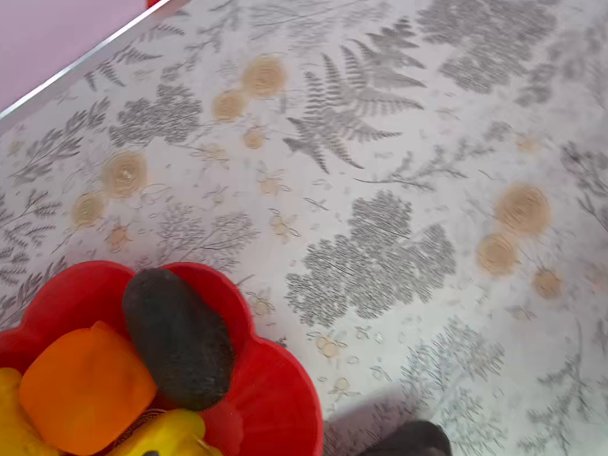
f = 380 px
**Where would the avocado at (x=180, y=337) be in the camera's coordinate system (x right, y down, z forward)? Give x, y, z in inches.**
[-2.8, 1.9, 9.1]

